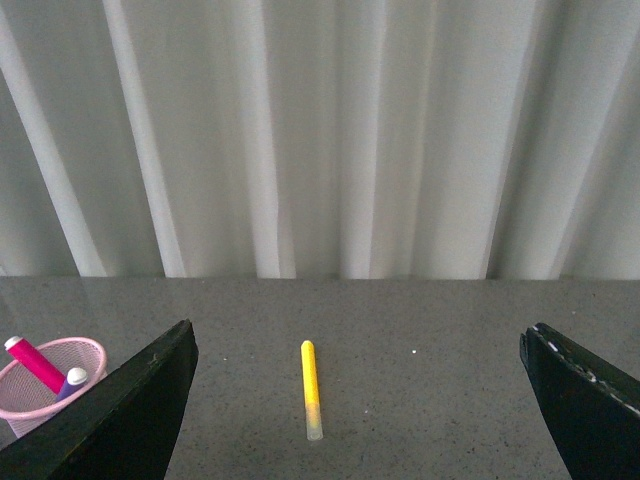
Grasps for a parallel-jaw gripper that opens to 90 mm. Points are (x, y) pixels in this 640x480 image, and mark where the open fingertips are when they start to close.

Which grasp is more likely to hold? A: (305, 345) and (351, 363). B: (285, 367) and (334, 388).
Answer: B

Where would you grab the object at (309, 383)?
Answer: [[294, 382], [325, 380]]

